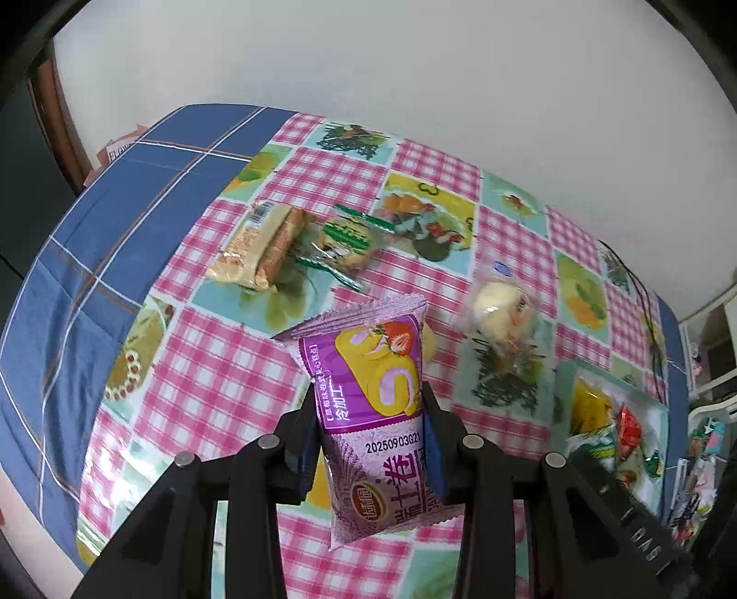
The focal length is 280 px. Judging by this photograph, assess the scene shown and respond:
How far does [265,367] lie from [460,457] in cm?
17.1

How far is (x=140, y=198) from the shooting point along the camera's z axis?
25.0 cm

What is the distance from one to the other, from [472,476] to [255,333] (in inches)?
7.63

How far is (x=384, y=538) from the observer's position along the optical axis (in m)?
0.166

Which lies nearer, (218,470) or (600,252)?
(218,470)

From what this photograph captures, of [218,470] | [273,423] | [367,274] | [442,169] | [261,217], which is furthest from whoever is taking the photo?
[442,169]

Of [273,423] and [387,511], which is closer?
[387,511]

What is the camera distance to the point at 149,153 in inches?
11.27

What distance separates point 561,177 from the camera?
322mm

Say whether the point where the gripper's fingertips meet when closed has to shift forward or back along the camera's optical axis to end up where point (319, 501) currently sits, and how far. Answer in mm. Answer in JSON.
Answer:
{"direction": "forward", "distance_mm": 43}

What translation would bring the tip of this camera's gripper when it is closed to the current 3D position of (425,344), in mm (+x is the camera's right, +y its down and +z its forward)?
(44, -14, 81)

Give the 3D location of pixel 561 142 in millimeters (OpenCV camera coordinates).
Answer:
(282, -252, 279)

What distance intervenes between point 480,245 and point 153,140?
53.1cm

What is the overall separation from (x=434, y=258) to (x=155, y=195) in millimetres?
344

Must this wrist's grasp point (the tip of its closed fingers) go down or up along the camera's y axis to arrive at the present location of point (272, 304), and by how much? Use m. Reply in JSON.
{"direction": "up", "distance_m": 0.045}

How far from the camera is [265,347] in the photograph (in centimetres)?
21.3

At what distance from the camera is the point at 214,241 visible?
0.244m

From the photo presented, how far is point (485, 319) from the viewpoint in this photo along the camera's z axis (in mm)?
227

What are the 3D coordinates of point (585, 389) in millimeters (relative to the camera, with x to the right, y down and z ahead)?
(216, 72, 212)

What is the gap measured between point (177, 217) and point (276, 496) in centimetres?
30.6

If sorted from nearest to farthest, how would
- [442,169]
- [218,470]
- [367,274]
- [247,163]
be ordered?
[218,470] < [367,274] < [247,163] < [442,169]

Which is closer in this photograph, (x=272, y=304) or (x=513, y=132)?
(x=272, y=304)

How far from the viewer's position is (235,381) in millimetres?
198

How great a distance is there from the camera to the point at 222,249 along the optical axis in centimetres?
24.2

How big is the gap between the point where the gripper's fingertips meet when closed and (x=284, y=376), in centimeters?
10.0

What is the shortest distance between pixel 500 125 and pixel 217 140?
1.336 ft

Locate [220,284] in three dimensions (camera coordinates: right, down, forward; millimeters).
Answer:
(-131, -29, 227)
